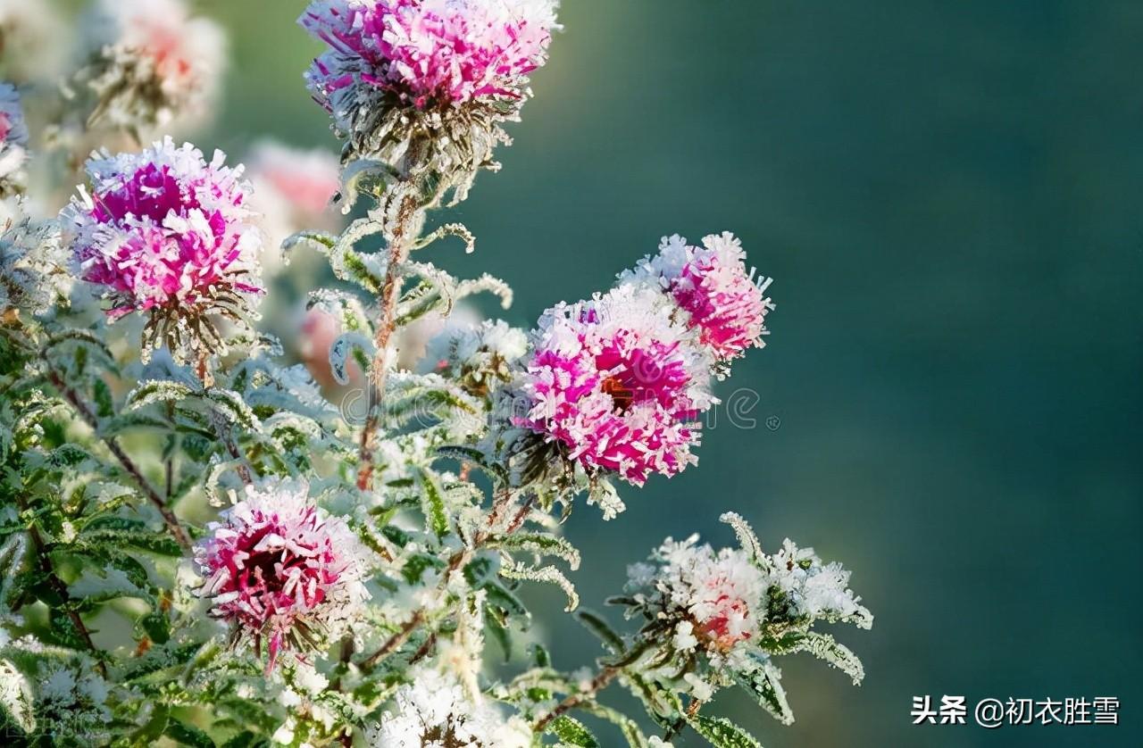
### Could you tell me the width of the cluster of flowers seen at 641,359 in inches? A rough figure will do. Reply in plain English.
Around 1 inch, I'd say.

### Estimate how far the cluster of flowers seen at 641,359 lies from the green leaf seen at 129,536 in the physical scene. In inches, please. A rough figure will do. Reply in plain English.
About 4 inches, straight-line.

